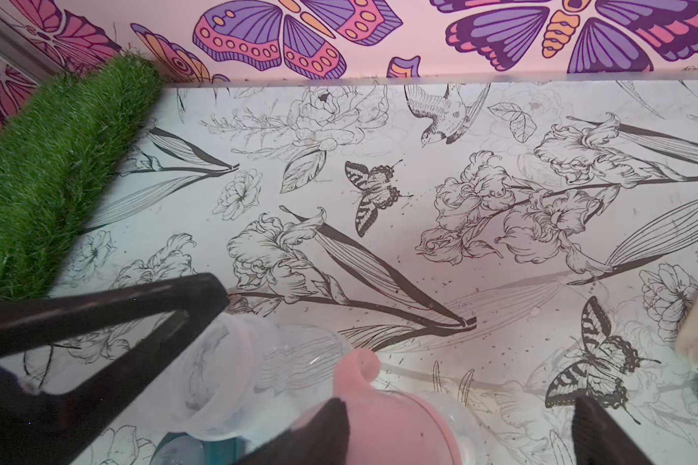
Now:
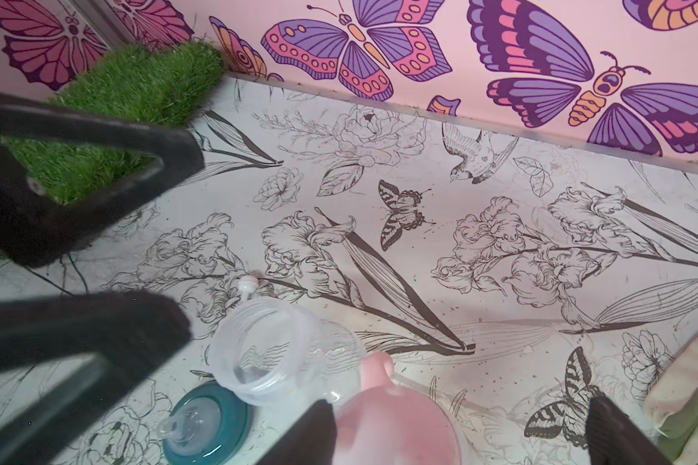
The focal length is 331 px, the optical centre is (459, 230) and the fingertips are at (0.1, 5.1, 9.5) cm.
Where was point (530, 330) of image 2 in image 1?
[534, 290]
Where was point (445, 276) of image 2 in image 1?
[432, 250]
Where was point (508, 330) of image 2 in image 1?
[510, 295]
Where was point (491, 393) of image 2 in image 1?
[501, 367]
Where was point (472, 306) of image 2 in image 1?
[466, 276]
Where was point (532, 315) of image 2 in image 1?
[534, 272]
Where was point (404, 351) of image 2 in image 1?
[399, 341]
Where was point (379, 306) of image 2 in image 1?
[364, 298]
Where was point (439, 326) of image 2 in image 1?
[433, 306]
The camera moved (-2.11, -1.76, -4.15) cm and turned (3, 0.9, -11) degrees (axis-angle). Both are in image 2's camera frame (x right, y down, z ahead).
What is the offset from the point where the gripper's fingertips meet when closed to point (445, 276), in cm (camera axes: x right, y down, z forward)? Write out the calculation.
In image 1: (432, 250)
Lens distortion: small
Corrected for the turn = (432, 250) rotated by (-3, -0.9, 11) degrees = (422, 261)
Shift in x = 422 - 445 = -23 px
Pixels from centre = 422 - 459 = -37 px
Depth = (focal length * move right - pixels from centre * move ahead) / shift = (331 * (-2.11) - (-37) * (-4.15)) / (-23) = (-698.41 - 153.55) / (-23) = -851.96 / (-23) = 37.0 cm
Right of the camera ~ -1.5 cm
Down from the camera ~ 4.8 cm
From the fingertips = (right, down, depth) - fingertips = (-1.5, 4.8, 37.0) - (0.1, 5.1, 9.5) = (-1.6, -0.3, 27.5) cm
Between the fingers? no
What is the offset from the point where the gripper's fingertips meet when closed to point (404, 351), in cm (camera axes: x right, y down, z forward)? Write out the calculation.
In image 1: (399, 341)
Lens distortion: small
Corrected for the turn = (399, 341) rotated by (-3, -0.9, 11) degrees = (370, 347)
Shift in x = 370 - 404 = -34 px
Pixels from centre = 370 - 459 = -89 px
Depth = (focal length * move right - pixels from centre * move ahead) / shift = (331 * (-2.11) - (-89) * (-4.15)) / (-34) = (-698.41 - 369.35) / (-34) = -1067.76 / (-34) = 31.4 cm
Right of the camera ~ -5.2 cm
Down from the camera ~ 10.8 cm
From the fingertips = (right, down, depth) - fingertips = (-5.2, 10.8, 31.4) - (0.1, 5.1, 9.5) = (-5.3, 5.7, 21.9) cm
Between the fingers? no
